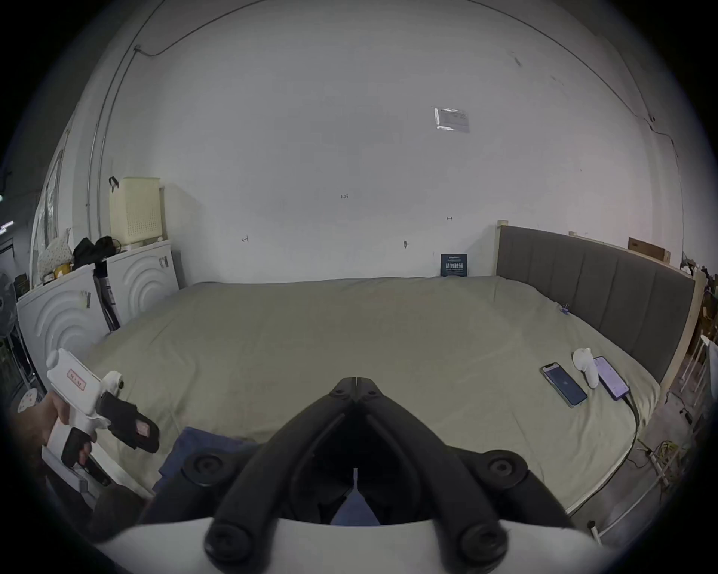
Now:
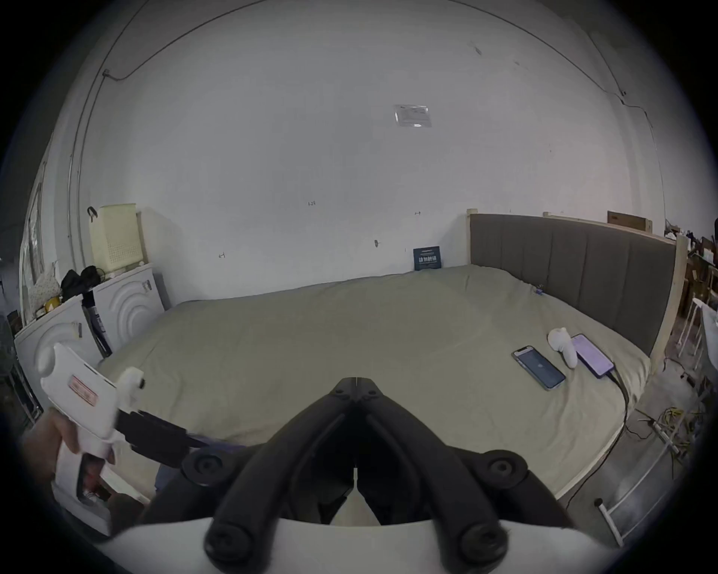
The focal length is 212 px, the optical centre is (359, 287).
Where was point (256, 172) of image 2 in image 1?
[289, 159]
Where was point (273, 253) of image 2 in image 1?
[299, 243]
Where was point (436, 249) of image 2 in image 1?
[464, 257]
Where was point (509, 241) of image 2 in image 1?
[538, 257]
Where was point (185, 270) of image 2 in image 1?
[205, 250]
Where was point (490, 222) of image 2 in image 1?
[520, 235]
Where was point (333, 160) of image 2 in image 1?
[369, 155]
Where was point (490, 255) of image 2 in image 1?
[517, 268]
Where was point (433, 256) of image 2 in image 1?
[460, 263]
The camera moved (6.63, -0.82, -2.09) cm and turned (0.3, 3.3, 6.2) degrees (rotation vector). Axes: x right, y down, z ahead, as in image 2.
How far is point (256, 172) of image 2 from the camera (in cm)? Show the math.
Match in image 1: (289, 159)
Lens distortion: too large to triangulate
Depth ~ 103.8 cm
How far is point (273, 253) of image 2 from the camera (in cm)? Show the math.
Match in image 1: (299, 243)
Lens distortion: small
With the camera's turn undone = (299, 243) rotated by (-0.3, -3.3, -6.2) degrees = (281, 251)
Disparity in x = 281 - 273 = 8 px, too small to triangulate
Depth ~ 119.3 cm
